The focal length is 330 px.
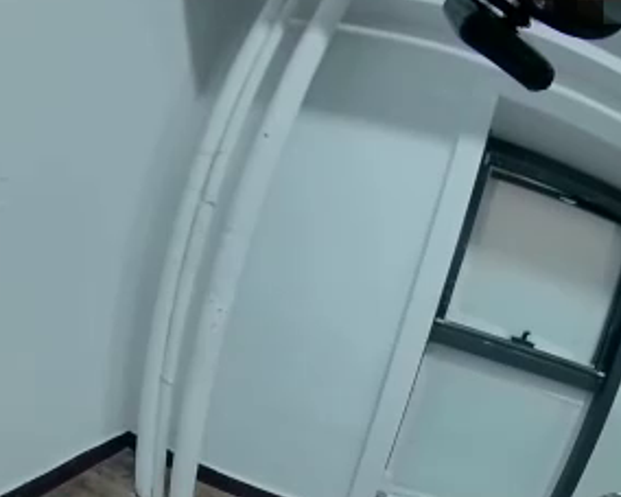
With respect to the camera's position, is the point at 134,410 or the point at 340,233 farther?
the point at 134,410

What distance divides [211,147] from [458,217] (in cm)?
82.5

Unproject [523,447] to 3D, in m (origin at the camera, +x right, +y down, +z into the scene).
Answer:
(0.961, 0.867, 1.110)

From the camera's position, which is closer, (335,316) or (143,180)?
(335,316)

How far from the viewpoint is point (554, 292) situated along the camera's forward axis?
1231 millimetres

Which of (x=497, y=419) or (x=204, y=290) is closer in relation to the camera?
(x=204, y=290)

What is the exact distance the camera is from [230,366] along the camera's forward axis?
119.5cm

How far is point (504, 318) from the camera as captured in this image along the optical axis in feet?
4.173

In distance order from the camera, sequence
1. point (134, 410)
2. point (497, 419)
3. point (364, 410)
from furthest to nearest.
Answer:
point (134, 410), point (497, 419), point (364, 410)

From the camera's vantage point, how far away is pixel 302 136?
4.147 ft

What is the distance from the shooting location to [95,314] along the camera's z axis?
3.717 ft

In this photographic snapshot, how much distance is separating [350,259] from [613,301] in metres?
1.254

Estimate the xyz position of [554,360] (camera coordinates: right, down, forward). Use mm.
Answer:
(1045, 429, 1125)

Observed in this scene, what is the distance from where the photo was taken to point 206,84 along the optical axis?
1441 mm

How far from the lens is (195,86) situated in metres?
1.391

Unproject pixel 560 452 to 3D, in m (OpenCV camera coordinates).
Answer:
(1.157, 0.892, 1.054)

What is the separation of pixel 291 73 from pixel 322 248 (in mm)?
575

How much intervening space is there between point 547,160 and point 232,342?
60.30 inches

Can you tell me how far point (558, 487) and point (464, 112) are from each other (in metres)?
1.691

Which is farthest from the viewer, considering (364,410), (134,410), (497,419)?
(134,410)

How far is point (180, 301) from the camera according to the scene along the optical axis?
1045 millimetres

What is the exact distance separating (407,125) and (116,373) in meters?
1.459

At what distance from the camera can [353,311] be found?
3.651 ft
